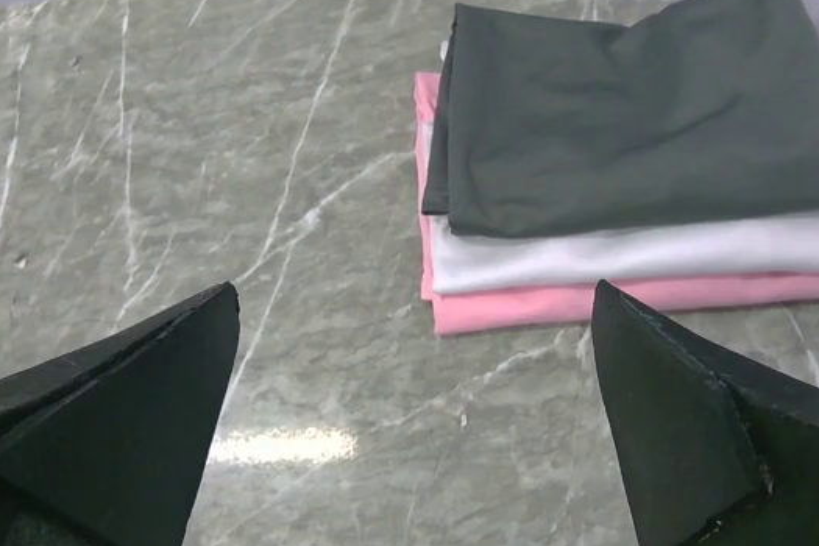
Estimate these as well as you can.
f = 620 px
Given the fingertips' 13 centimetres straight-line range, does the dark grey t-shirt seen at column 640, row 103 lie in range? no
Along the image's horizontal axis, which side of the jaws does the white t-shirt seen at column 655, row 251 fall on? right
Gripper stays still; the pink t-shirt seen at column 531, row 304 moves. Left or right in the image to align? left
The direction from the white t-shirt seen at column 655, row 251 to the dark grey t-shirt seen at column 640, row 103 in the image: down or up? up
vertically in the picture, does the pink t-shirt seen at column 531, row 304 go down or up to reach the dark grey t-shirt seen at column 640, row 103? up
